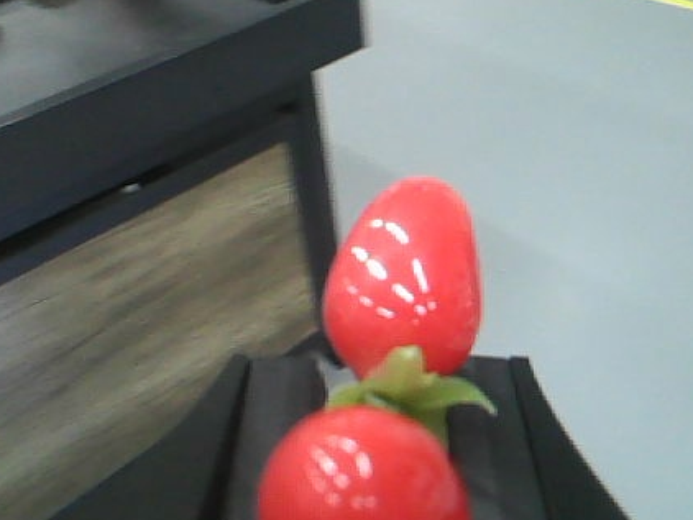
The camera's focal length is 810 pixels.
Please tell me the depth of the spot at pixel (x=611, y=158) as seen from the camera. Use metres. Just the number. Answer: 1.97
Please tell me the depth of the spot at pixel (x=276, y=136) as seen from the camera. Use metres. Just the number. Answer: 1.17
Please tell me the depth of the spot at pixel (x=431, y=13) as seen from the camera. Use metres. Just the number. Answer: 2.81
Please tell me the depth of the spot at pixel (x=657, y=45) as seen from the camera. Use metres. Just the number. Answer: 2.42
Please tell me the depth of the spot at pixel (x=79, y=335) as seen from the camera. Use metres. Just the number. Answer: 1.10
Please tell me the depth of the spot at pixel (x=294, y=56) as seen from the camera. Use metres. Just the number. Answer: 1.03
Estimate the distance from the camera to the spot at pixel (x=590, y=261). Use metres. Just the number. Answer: 1.68
